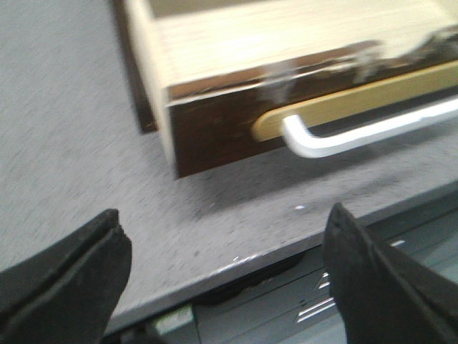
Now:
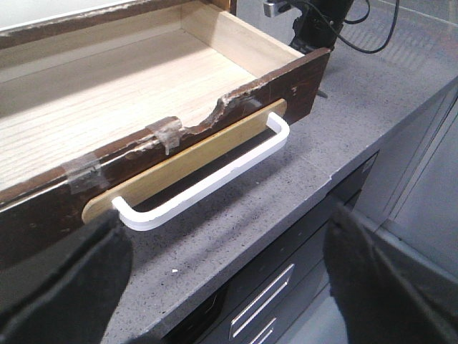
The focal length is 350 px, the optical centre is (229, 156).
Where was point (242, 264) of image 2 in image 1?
[368, 223]
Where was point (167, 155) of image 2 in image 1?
[353, 83]
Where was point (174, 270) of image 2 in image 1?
[300, 206]
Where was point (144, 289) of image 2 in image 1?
[268, 214]
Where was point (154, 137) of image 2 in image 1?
[352, 59]
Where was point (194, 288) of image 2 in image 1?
[317, 229]
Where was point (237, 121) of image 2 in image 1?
[439, 65]
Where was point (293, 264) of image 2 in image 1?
[403, 241]
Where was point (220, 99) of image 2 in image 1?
[435, 32]
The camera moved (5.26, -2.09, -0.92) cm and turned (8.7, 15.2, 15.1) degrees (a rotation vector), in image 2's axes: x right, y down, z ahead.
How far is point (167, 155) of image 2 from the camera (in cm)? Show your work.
Same point in image 1: (353, 83)
Lens distortion: small
With the camera's turn undone = (353, 83) rotated by (-8.7, -15.2, -15.1) degrees = (240, 123)
Disparity in x = 240 - 167 = 73 px
Pixels from centre = 240 - 229 = 11 px
Depth = (focal length * move right - pixels from centre * move ahead) / disparity = (350 * 5.26 - 11 * (-0.92)) / 73 = (1841 - (-10.12)) / 73 = 1851.12 / 73 = 25.4 cm
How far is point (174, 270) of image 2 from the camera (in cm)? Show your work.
Same point in image 1: (300, 206)
Lens distortion: small
With the camera's turn undone = (300, 206) rotated by (-8.7, -15.2, -15.1) degrees = (225, 251)
Disparity in x = 225 - 174 = 51 px
Pixels from centre = 225 - 229 = -4 px
Depth = (focal length * move right - pixels from centre * move ahead) / disparity = (350 * 5.26 - (-4) * (-0.92)) / 51 = (1841 - 3.68) / 51 = 1837.32 / 51 = 36.0 cm
